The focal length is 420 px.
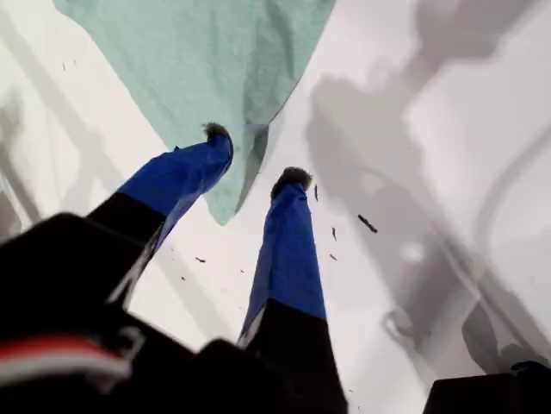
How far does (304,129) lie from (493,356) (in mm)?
174

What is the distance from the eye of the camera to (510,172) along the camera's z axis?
218 millimetres

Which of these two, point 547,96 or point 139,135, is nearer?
point 547,96

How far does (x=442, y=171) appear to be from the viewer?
0.769 ft

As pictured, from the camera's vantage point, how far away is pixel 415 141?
0.239m

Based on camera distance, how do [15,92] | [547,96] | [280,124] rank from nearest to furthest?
[547,96] → [280,124] → [15,92]

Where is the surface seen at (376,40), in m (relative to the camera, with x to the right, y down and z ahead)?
(0.058, -0.093, 0.237)

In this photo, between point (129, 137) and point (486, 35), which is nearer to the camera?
point (486, 35)

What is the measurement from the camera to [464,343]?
0.817 feet

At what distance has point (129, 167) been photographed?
38.6cm

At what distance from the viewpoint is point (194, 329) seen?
1.226 feet

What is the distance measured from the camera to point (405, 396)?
0.912 feet

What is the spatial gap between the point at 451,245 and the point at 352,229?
0.193 ft

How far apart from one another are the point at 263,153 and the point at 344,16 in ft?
0.329

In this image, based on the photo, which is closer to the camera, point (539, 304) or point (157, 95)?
point (539, 304)

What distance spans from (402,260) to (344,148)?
7.7 cm

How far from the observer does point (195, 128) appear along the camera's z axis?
0.321m

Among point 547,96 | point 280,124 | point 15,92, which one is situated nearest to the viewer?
point 547,96

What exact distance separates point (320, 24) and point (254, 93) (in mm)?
61

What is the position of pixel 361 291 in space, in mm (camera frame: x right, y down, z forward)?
(58, 56, 277)

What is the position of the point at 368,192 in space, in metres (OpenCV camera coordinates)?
(0.059, -0.009, 0.260)

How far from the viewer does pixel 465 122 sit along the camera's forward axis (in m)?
0.224

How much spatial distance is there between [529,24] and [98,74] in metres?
0.328
